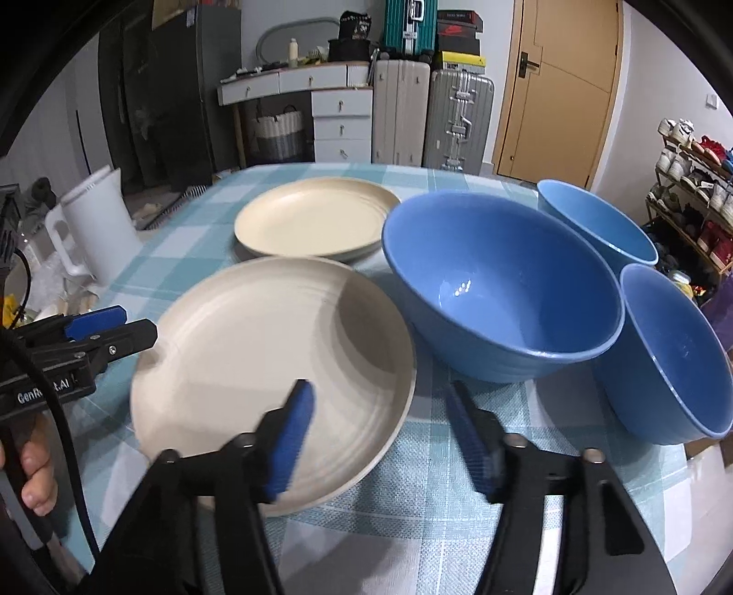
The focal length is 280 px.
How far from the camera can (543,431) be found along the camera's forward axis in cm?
17.3

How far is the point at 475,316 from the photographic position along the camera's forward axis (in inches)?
9.14

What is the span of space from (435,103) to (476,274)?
1686 millimetres

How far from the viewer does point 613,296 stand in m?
0.148

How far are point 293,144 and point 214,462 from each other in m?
2.135

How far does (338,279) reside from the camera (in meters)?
0.244

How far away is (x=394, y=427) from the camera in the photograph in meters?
0.148

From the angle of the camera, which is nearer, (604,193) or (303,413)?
(303,413)

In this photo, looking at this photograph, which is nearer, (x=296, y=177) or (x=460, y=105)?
(x=296, y=177)

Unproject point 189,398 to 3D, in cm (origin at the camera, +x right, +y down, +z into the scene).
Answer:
(-14.5, 6.3, 17.1)

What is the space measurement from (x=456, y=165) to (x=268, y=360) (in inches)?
73.75

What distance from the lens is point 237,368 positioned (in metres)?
0.196

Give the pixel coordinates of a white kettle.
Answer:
(98, 224)

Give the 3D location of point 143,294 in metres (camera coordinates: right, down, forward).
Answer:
(-0.296, -0.027, 0.257)

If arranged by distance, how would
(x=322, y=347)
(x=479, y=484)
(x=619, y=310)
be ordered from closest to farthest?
1. (x=479, y=484)
2. (x=619, y=310)
3. (x=322, y=347)

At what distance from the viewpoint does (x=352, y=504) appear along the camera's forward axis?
0.145m

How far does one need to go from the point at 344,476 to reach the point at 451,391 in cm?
8.3

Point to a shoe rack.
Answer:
(696,182)

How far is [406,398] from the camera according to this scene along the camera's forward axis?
0.159 meters
